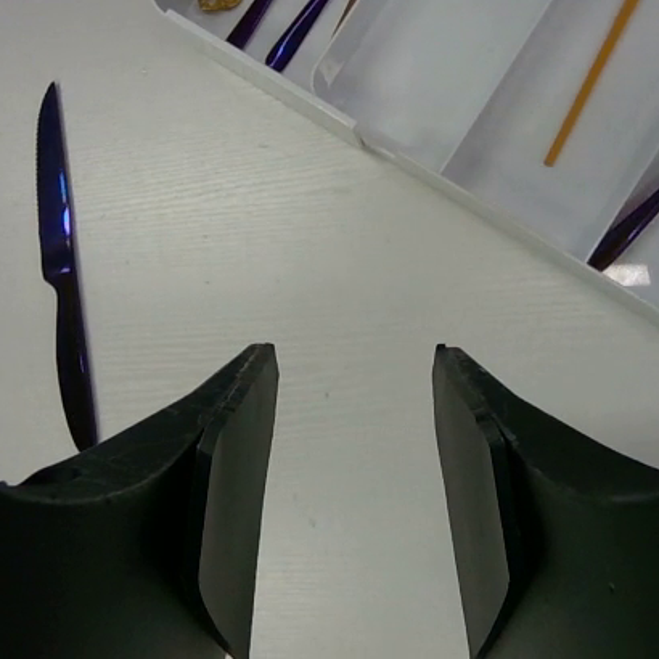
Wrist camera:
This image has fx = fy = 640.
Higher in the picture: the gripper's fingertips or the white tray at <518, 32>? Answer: the white tray at <518, 32>
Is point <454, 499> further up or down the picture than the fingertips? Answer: down
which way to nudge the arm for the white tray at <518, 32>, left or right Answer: right
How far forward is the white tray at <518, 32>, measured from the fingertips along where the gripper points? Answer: ~9.1 inches
